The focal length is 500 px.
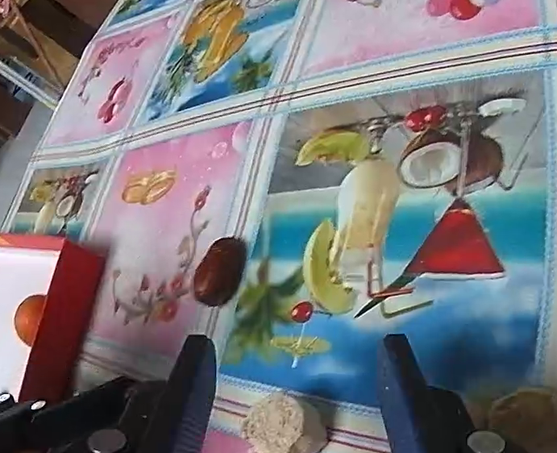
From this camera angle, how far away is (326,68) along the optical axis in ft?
0.788

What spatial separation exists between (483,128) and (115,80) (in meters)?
0.341

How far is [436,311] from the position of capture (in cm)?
15.3

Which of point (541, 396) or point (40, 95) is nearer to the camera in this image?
point (541, 396)

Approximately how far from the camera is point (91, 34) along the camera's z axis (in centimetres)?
208.4

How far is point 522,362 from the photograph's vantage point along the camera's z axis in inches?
5.08

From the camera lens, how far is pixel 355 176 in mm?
199

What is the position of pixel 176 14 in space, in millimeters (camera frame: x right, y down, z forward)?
(-91, -186, 402)

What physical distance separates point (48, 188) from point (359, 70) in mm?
292

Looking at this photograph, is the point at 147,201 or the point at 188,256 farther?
the point at 147,201

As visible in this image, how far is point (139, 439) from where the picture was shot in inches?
3.10

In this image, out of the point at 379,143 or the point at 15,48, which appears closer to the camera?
the point at 379,143

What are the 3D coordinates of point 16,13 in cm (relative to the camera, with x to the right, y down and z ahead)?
(-101.4, -81.8, 159.4)

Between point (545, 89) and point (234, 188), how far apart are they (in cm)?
14.9

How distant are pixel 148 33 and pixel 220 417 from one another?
354mm

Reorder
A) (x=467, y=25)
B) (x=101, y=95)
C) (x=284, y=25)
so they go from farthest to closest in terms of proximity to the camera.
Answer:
(x=101, y=95) > (x=284, y=25) > (x=467, y=25)

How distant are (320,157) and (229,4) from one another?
0.655ft

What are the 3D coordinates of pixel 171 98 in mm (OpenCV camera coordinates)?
(-74, -88, 329)

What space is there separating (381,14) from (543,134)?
118mm

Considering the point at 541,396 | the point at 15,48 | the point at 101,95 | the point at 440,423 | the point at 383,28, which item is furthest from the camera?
the point at 15,48

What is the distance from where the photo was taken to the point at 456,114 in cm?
18.0

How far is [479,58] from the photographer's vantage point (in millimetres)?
184

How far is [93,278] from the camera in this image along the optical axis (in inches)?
11.14
